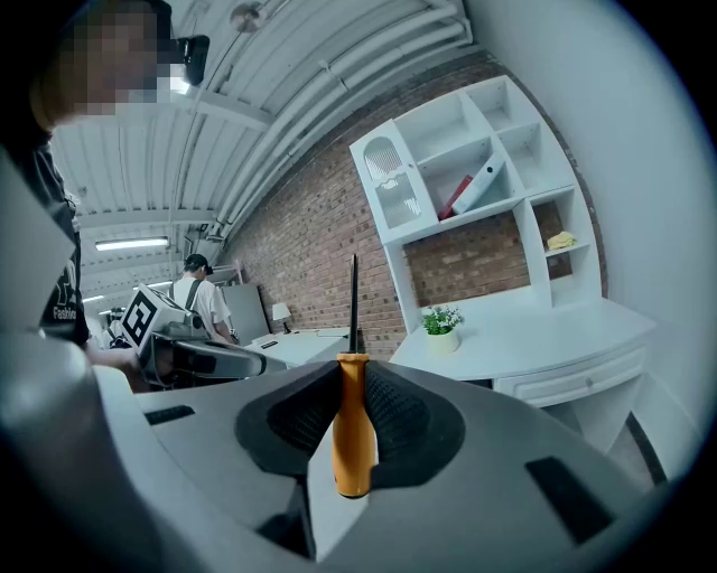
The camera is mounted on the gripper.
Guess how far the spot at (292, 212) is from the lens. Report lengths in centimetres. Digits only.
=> 169.9
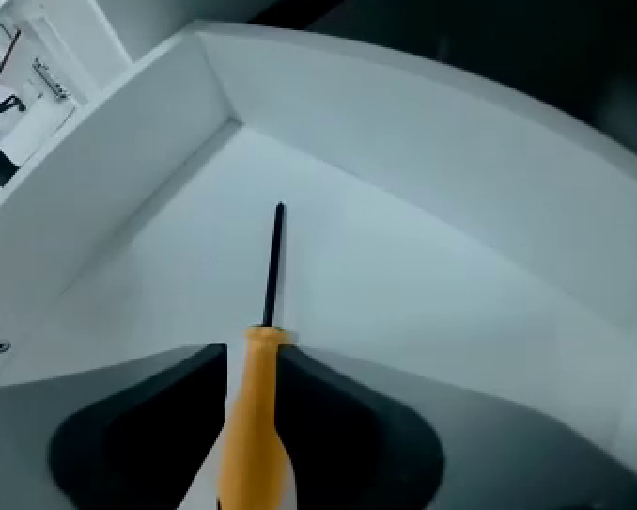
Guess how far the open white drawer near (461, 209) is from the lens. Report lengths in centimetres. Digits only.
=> 14.1
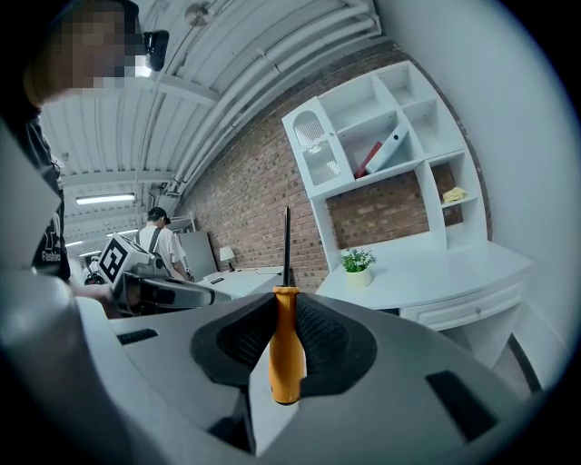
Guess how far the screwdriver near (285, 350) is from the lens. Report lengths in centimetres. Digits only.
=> 9.0
